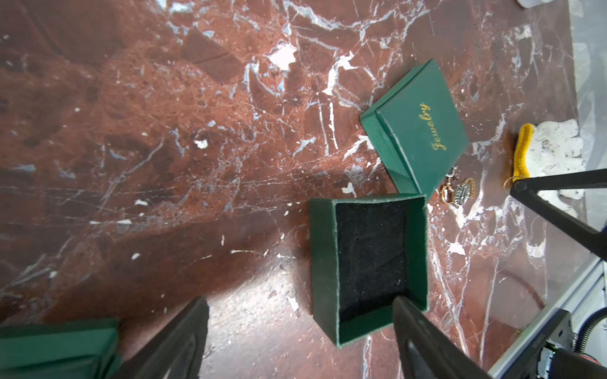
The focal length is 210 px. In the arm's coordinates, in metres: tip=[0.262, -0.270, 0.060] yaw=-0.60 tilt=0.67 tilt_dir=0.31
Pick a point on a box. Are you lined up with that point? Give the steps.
Box: at (367, 233)
Going straight down, the gripper lands at: (268, 274)
Offset right in the picture ≈ 0.068 m
Offset up in the picture ≈ 0.023 m
Picture right, in the arm's axes = (cos(yaw), sin(yaw)) = (cos(-0.60), sin(-0.60)) = (0.825, -0.565)
Picture up, in the arm's axes = (-sin(yaw), cos(yaw)) = (0.565, 0.825)
Move = offset right × picture right + offset up × picture up = 0.068 × (0.825, -0.565) + 0.023 × (0.565, 0.825) = (0.069, -0.019) m
Target = tip + move = (0.262, -0.270) + (0.069, -0.019) = (0.331, -0.289) m
Length of the move = √(0.069² + (-0.019)²) = 0.072 m
Lined up (within 0.02 m)? 0.072 ≥ 0.02, so no
